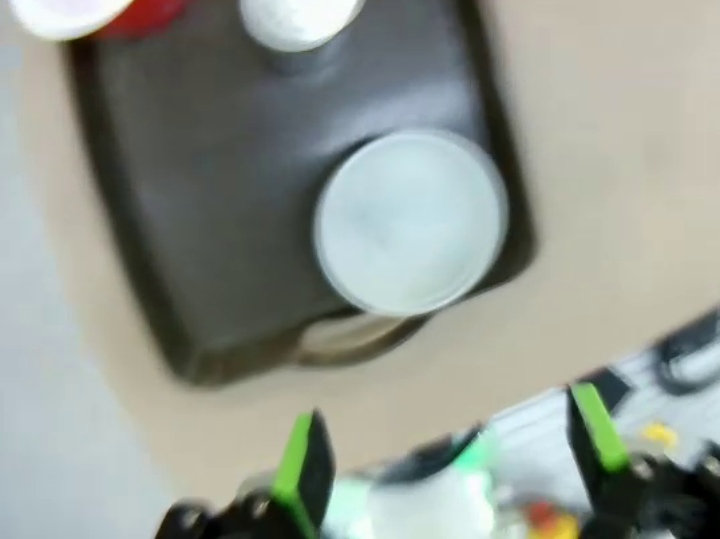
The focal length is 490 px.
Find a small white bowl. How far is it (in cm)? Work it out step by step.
Location: (411, 214)
Opposite edges: (410, 131), (410, 314)
Size in pixels = 314 - 131 = 183 px
True size ≈ 13.1 cm
Distance from the camera = focal length * true size / size in pixels = 490 * 13.1 / 183 = 35.1 cm
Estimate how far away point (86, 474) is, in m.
0.339
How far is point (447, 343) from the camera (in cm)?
40.1
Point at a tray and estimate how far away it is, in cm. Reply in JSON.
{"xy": [216, 147], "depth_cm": 31.1}
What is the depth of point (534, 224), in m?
0.356
